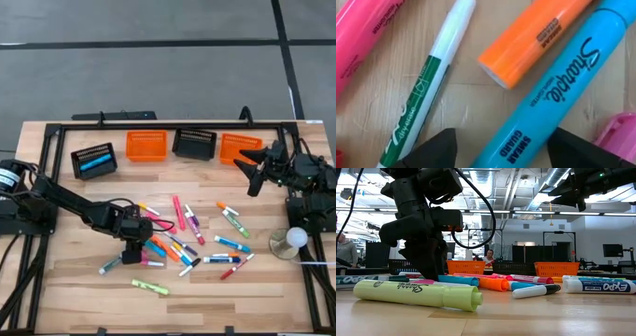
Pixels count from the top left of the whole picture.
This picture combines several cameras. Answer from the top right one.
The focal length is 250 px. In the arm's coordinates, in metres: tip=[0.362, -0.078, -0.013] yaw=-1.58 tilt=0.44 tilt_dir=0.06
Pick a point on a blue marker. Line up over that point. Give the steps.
Blue marker: at (564, 87)
Where the gripper would land: (504, 140)
Error right in the image ≈ 0.022 m
Error up in the image ≈ 0.020 m
Image right, in the arm's axes = (cos(yaw), sin(yaw)) = (cos(-1.58), sin(-1.58)) = (-0.009, -1.000)
Image up, in the arm's axes = (-sin(yaw), cos(yaw)) = (1.000, -0.009)
Move = error right × image right + error up × image up = 0.022 × (-0.009, -1.000) + 0.020 × (1.000, -0.009) = (0.020, -0.022) m
Goal = tip + move = (0.362, -0.078) + (0.020, -0.022) = (0.382, -0.100) m
Distance to move = √(0.020² + (-0.022)²) = 0.030 m
Lined up already (within 0.02 m)? 0.030 ≥ 0.02, so no
